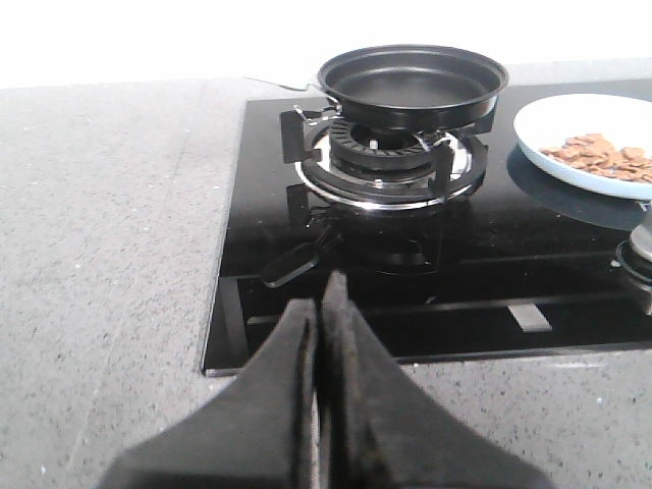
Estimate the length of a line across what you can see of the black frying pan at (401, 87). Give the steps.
Real span ≈ 14.5 cm
Edge pixels: (323, 88), (502, 88)
Apparent span = 502 - 323 = 179 px
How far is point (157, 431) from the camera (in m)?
0.269
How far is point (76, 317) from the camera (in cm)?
33.9
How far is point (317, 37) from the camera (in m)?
0.688
